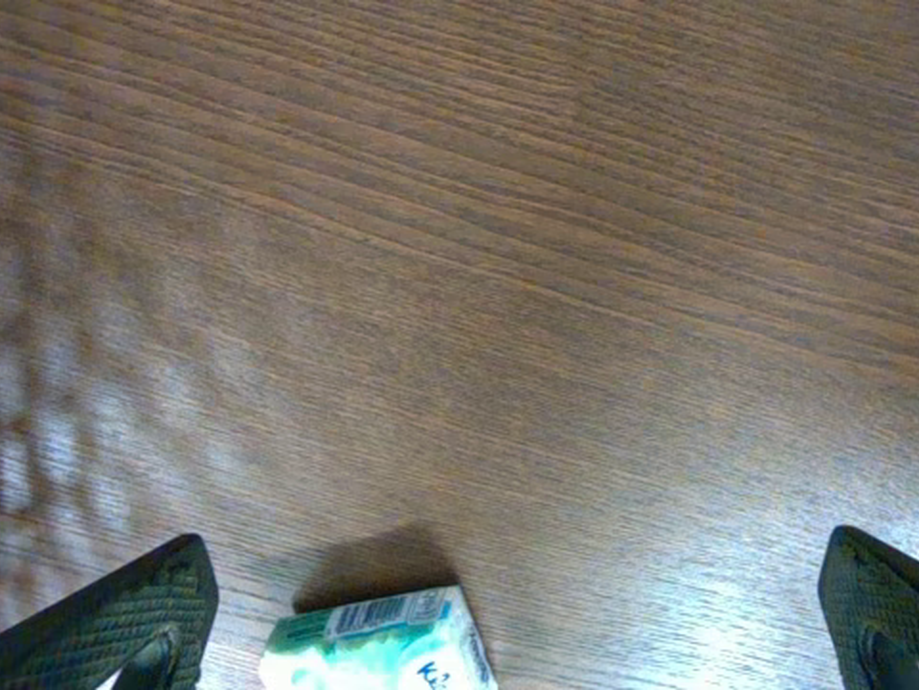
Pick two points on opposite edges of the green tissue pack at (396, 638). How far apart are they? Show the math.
Real size ≈ 7.6 cm
Endpoints: (270, 638), (477, 638)
Size in pixels = 477 - 270 = 207 px
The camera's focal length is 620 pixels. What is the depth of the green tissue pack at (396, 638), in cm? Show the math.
Distance = focal length · real size / size in pixels = 620 · 7.6 / 207 = 22.8 cm
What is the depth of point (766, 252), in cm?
18.7
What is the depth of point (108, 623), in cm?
7.1
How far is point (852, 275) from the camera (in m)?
0.186
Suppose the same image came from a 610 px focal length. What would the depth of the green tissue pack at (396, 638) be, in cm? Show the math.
Distance = focal length · real size / size in pixels = 610 · 7.6 / 207 = 22.4 cm
